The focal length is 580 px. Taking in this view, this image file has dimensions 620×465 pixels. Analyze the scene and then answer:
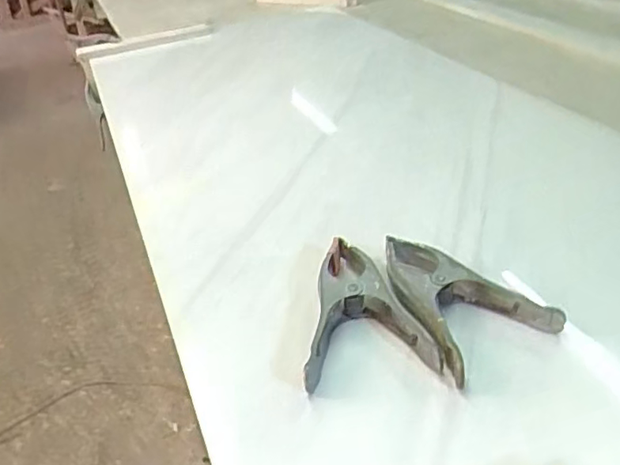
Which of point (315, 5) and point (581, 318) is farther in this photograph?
point (315, 5)

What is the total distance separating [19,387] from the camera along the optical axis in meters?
1.716

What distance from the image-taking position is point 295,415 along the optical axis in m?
0.427

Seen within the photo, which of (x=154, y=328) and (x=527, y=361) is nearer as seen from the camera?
(x=527, y=361)

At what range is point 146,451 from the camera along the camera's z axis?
4.852ft

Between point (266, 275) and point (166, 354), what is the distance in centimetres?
125.6

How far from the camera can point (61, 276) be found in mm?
2066

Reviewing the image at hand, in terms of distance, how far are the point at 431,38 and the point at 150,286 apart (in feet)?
4.269

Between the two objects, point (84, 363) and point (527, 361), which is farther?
point (84, 363)

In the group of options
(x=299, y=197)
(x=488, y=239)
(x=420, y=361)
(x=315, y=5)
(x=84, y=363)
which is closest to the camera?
(x=420, y=361)

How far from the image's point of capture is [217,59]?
119.6 cm

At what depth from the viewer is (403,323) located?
1.549 feet

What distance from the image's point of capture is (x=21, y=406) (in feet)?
5.456

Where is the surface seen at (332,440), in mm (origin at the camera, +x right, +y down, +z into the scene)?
(16, 147, 409)

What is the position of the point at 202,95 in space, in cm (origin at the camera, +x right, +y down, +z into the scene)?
(-20.2, -25.6, 108.0)

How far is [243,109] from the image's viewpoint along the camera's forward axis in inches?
37.55

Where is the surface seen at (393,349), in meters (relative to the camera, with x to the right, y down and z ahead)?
(0.067, 0.094, 0.463)

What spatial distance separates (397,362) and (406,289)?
0.069 metres

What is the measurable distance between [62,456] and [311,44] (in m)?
1.209

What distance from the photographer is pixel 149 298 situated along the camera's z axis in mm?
1981

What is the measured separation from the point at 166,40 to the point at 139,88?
0.211 meters

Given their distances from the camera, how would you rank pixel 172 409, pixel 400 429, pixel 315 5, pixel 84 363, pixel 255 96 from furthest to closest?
pixel 84 363 → pixel 172 409 → pixel 315 5 → pixel 255 96 → pixel 400 429

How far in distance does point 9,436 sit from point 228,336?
1390mm
